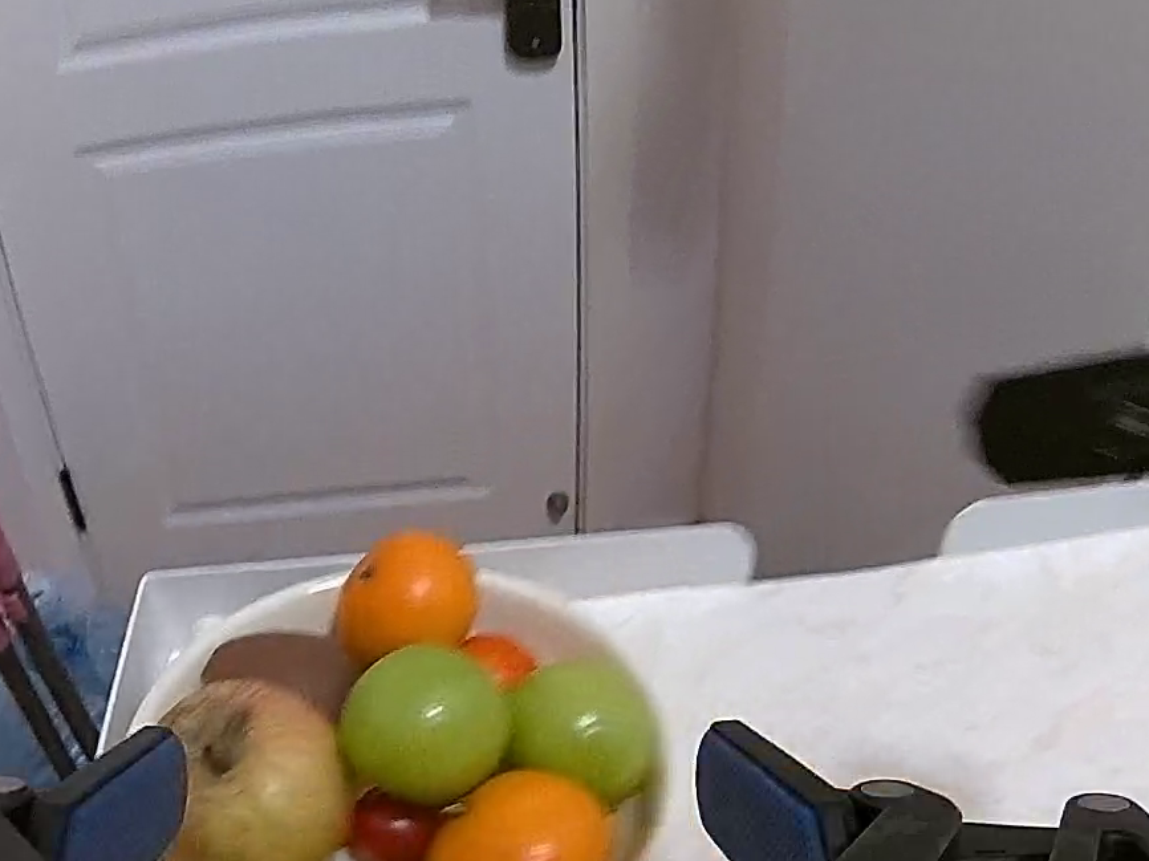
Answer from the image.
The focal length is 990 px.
[INFO] depth to the green apple located at <422, 731>: 30.1 centimeters
[INFO] true width of the green apple located at <422, 731>: 5.2 centimeters
[INFO] straight-line distance the green apple located at <422, 731> to the white bowl located at <524, 612>: 11.7 centimeters
